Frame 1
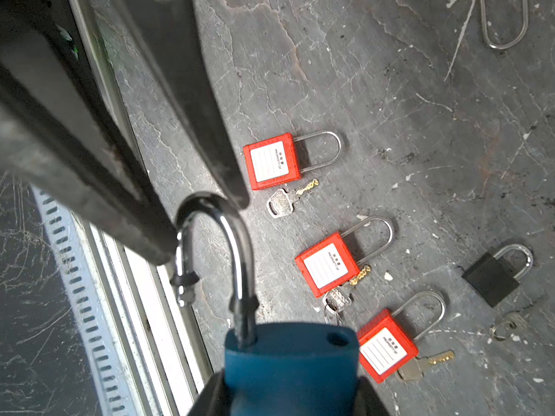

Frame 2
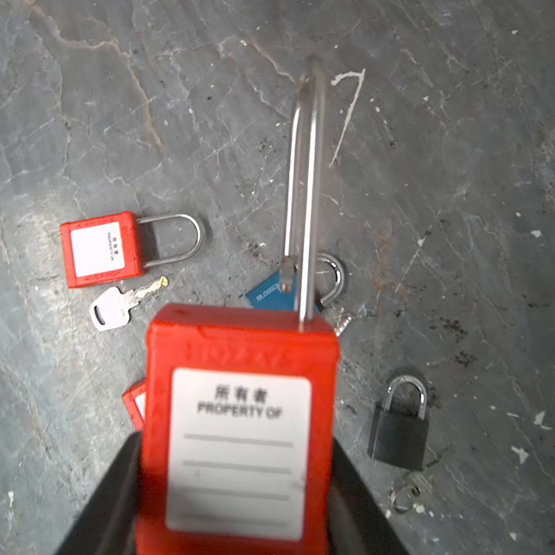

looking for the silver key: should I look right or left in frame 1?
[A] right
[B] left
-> A
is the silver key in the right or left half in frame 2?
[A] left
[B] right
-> A
